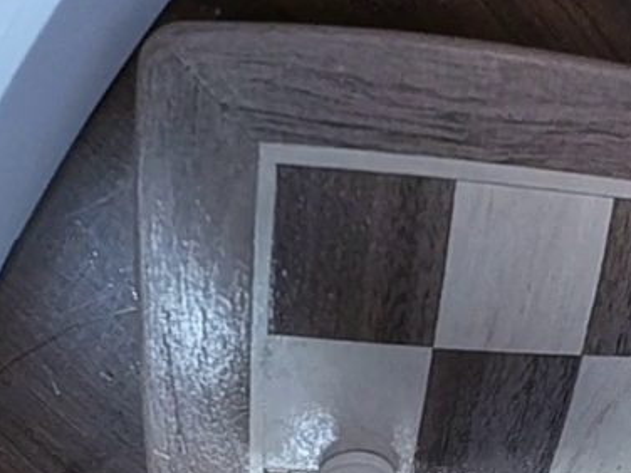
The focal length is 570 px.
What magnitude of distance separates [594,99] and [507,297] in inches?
1.49

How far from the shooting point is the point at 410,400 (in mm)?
103

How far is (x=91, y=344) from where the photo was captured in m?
0.131

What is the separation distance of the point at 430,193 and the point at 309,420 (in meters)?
0.048

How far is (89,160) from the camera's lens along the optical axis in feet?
0.393

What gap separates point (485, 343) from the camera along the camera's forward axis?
99 mm

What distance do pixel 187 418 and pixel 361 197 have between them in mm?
56

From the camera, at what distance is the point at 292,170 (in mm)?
94

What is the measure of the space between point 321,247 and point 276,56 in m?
0.033

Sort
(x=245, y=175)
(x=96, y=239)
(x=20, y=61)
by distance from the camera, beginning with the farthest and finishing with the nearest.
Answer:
1. (x=96, y=239)
2. (x=245, y=175)
3. (x=20, y=61)

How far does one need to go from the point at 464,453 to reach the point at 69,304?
96 mm

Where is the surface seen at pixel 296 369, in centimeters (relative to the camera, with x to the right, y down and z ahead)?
(-0.4, 2.4, 10.3)

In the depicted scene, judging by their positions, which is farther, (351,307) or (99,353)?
(99,353)

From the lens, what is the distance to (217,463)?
11.0 cm

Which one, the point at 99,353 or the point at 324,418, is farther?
the point at 99,353

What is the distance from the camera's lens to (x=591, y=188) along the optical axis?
9.1cm

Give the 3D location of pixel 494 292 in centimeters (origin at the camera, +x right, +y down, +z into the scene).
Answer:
(3.1, 1.0, 9.7)

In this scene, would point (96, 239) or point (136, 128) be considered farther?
point (96, 239)

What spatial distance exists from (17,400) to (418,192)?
0.120 m

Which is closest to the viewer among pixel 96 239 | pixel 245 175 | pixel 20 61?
pixel 20 61

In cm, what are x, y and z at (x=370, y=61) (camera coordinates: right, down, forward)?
(0.9, -2.8, 8.8)

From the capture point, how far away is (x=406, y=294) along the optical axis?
9.8cm

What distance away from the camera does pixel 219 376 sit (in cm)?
10.4
